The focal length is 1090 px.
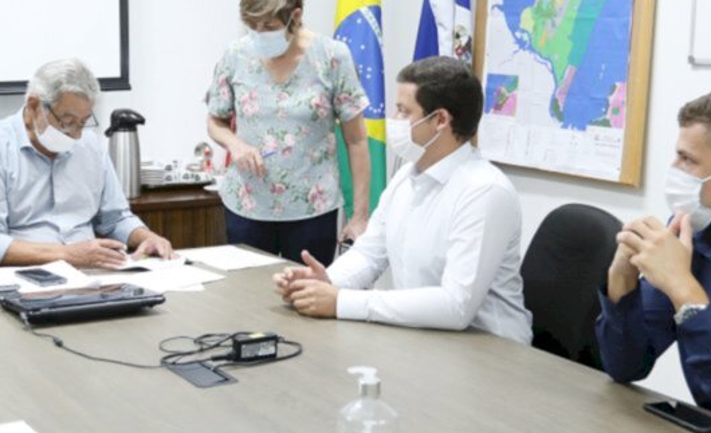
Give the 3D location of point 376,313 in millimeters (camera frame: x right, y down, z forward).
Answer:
(45, 222, 2543)

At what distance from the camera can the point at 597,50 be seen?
4.33 m

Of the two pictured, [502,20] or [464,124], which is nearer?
[464,124]

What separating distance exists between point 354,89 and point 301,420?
2.00 m

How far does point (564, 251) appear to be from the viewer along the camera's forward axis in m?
2.77

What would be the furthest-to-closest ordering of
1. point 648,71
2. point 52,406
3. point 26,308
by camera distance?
1. point 648,71
2. point 26,308
3. point 52,406

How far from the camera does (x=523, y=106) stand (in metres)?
4.67

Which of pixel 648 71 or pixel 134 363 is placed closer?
pixel 134 363

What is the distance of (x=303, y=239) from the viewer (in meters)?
3.80

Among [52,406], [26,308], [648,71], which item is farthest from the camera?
[648,71]

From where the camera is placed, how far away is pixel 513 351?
239 centimetres

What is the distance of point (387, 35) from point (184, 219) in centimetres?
173

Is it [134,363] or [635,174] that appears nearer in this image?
[134,363]

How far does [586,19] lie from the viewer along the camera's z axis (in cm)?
436

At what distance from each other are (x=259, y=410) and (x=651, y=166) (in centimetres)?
267

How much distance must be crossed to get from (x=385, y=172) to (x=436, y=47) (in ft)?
2.05

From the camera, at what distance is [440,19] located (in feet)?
16.0

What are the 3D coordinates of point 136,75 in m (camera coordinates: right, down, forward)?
(-0.96, -0.62, 4.70)

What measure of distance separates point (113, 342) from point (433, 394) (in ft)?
2.35

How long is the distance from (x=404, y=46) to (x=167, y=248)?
256 centimetres

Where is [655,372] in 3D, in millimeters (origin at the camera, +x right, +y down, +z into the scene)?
(1092, 569, 4191)

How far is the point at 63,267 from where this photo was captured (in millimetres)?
2936

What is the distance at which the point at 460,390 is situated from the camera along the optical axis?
82.9 inches
